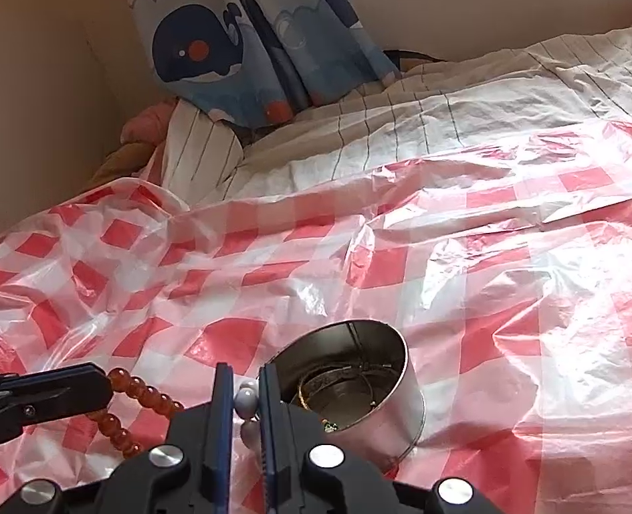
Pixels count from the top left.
The spot at pixel (322, 75) is further than the spot at pixel (202, 369) by how much? Give it in mm. Number only.
Answer: 587
How far away from the viewer does the spot at pixel (332, 452) sit? Give it in mm. Number only.
Answer: 80
The spot at pixel (202, 388) to the spot at pixel (332, 452), how far? Give it in mm. Number only.
Answer: 245
For the log: distance between the spot at pixel (202, 369) and the spot at pixel (93, 77)? Give it in mm. Number only.
Answer: 1218
Tell me how far into the scene the spot at pixel (93, 77) sits, measured from the camera. Give it in mm. Number only.
Answer: 1111
what depth is the spot at pixel (51, 9) at
Give it in mm. Number only.
Answer: 967
the depth at the spot at pixel (556, 286)? Give it in mm. Number only.
Answer: 259
Depth reading at the spot at pixel (202, 388)? Give it in mm. Number only.
Answer: 299
